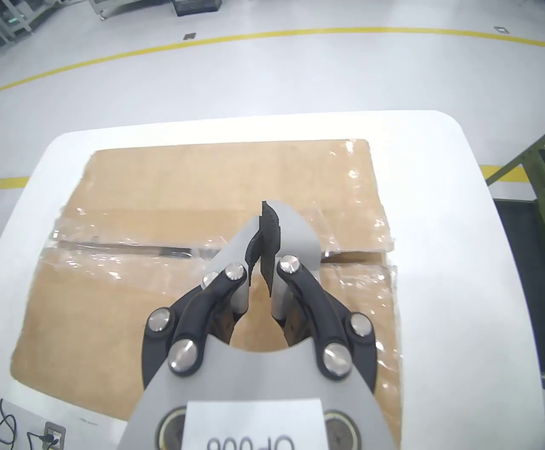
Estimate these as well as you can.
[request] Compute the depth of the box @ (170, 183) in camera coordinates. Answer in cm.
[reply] 20.1
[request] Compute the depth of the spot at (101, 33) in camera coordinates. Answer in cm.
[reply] 210.8
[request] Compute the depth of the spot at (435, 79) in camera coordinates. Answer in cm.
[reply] 134.5
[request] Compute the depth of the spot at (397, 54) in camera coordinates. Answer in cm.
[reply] 148.0
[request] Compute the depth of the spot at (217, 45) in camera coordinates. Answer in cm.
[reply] 171.4
